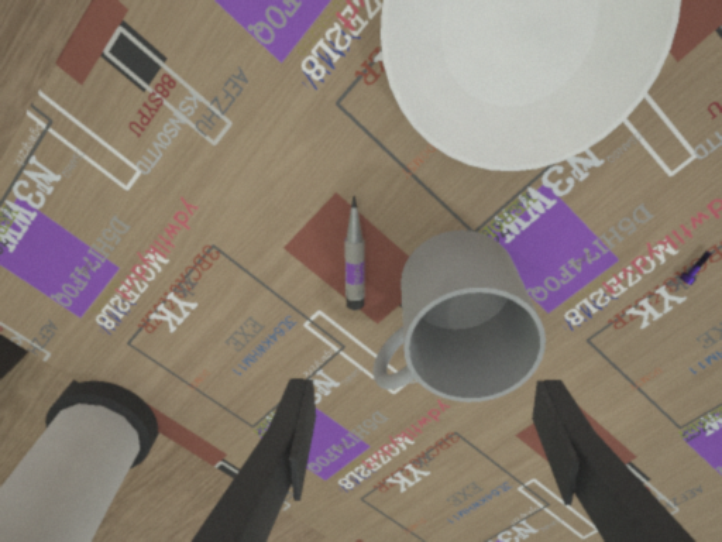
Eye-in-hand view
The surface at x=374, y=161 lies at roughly 13.4 in from the camera.
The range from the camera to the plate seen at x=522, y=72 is 12.1 in.
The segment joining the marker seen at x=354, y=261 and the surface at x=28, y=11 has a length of 48.7 in.
